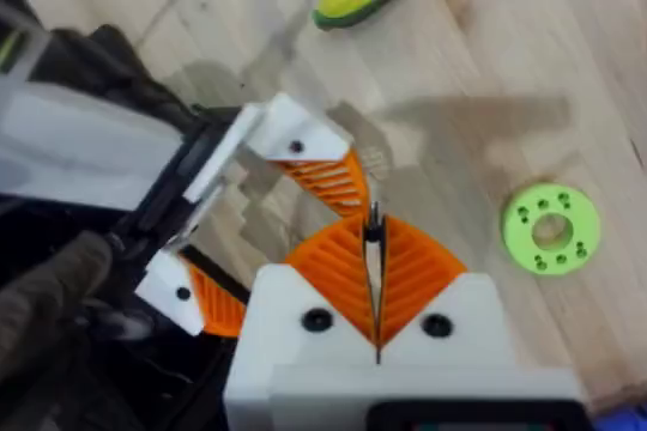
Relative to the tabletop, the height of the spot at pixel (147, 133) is 8.4 inches.
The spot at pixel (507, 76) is 0.0 inches above the tabletop.
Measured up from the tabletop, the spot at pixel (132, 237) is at 7.6 inches.
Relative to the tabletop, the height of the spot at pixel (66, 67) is 7.5 inches.
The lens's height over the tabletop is 17.2 inches.
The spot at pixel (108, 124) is 9.2 inches above the tabletop.
